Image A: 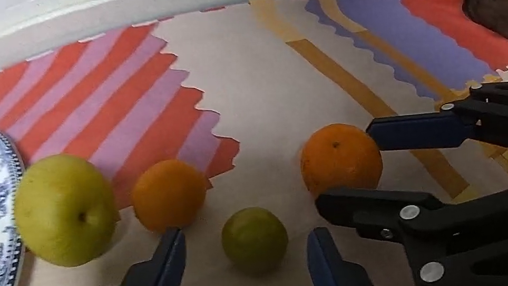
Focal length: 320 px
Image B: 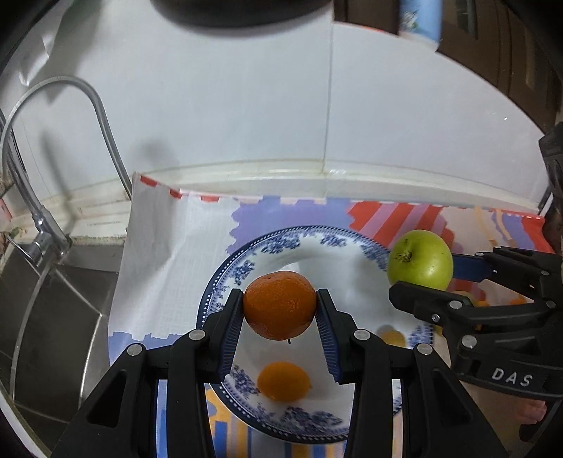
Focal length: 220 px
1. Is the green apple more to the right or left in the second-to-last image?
Left.
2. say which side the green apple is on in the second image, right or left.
Right.
